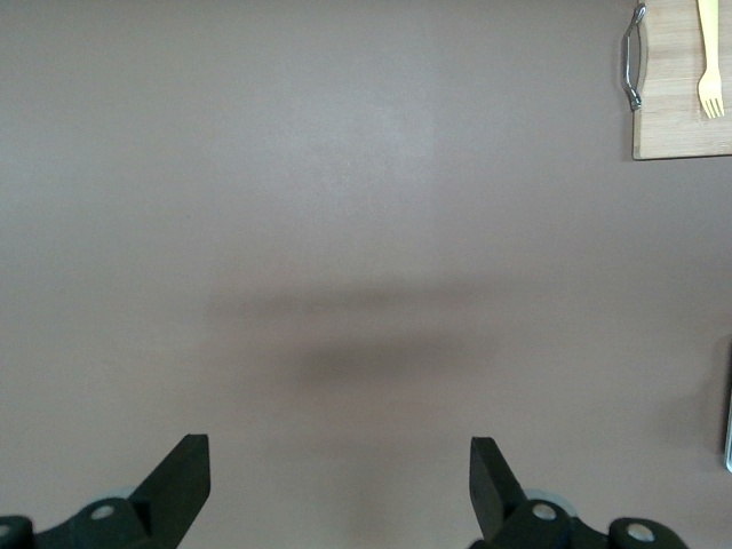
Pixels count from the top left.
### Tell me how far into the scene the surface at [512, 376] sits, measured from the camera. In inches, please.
24.0

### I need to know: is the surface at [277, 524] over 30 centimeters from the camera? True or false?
True

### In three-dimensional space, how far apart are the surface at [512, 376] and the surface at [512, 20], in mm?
457

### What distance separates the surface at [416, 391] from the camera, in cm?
61.3

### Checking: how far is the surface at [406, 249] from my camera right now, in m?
0.580

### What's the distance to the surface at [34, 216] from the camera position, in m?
0.568

